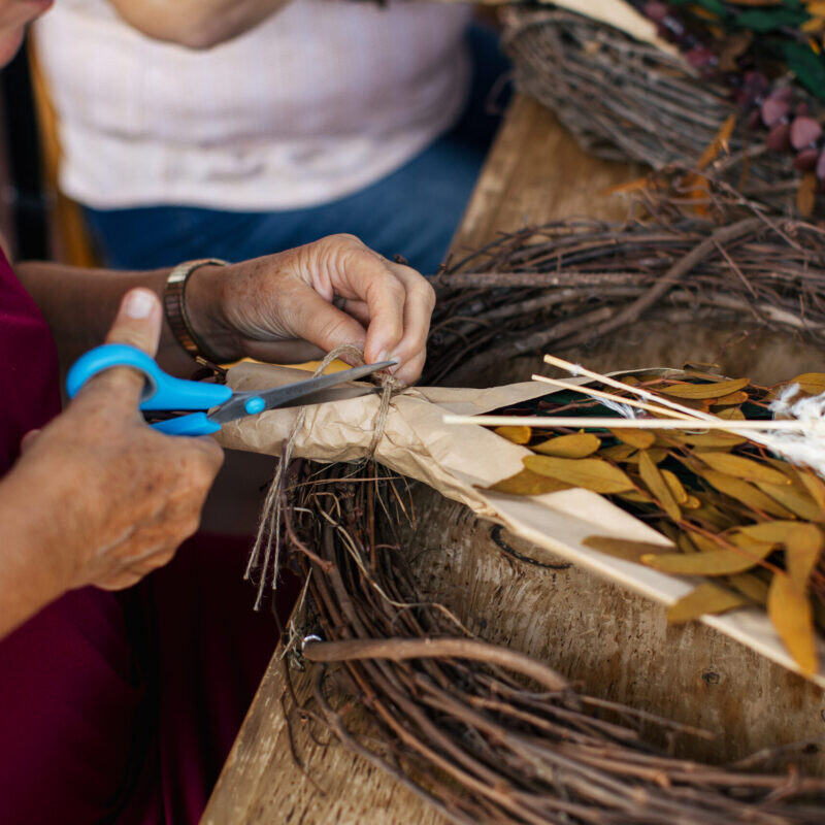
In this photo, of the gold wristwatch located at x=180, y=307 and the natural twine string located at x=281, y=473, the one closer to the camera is the natural twine string.
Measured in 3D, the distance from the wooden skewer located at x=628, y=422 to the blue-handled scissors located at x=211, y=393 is 235 millimeters.
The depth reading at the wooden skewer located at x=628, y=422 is 655 millimeters.
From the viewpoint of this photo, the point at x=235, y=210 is 1182 millimeters away.
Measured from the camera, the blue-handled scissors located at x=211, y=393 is 661 millimeters away.
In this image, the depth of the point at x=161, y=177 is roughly 1162 millimeters.
